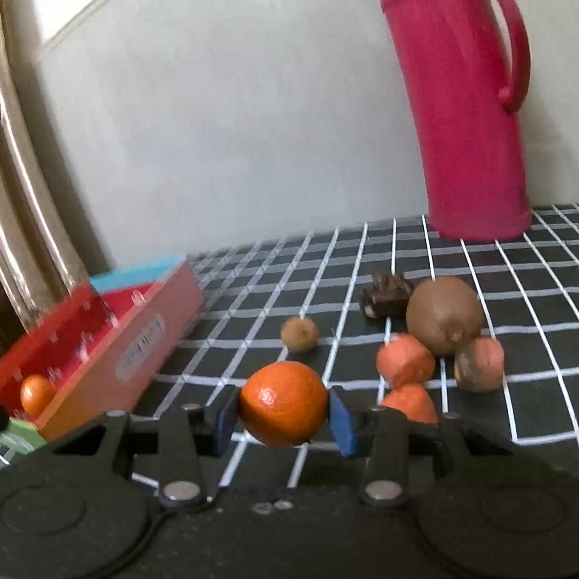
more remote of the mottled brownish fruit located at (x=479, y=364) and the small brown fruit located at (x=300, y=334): the small brown fruit
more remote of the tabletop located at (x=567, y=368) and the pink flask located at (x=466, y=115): the pink flask
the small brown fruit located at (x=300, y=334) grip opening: 3cm
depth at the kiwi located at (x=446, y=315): 18cm
